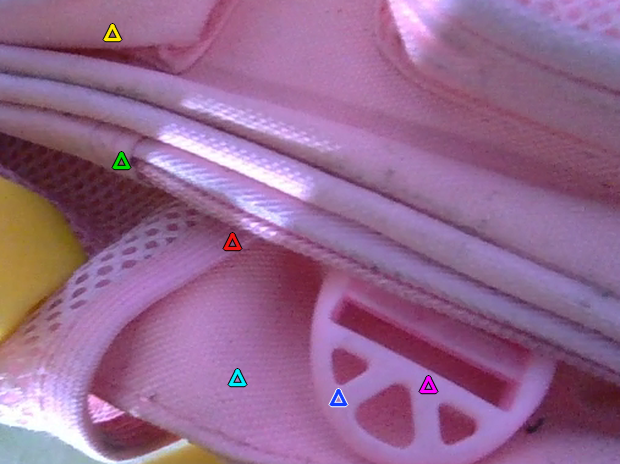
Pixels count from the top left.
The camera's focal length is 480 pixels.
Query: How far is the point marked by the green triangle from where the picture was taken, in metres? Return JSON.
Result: {"result_m": 0.072}
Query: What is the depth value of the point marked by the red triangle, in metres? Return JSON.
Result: {"result_m": 0.074}
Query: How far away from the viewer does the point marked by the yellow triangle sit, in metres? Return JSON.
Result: {"result_m": 0.074}
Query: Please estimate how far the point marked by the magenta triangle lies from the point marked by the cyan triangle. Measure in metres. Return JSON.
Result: {"result_m": 0.027}
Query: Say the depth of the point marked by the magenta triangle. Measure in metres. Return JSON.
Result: {"result_m": 0.064}
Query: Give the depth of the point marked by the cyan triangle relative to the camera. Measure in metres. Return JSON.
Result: {"result_m": 0.067}
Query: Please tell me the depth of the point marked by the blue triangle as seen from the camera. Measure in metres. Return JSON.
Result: {"result_m": 0.064}
